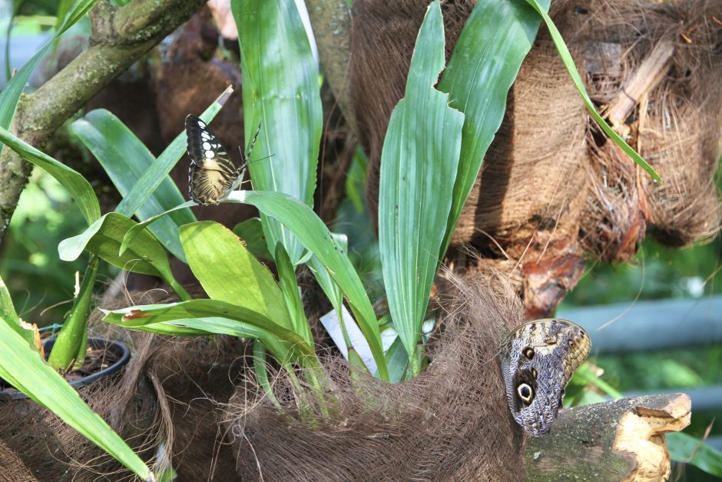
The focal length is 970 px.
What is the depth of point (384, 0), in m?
0.654
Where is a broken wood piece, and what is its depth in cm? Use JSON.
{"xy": [640, 84], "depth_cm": 74.4}
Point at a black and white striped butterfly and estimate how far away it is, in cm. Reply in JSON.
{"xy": [211, 164], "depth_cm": 61.1}
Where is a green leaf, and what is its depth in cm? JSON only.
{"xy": [219, 324], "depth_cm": 57.5}
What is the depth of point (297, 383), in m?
0.573
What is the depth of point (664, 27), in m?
0.743
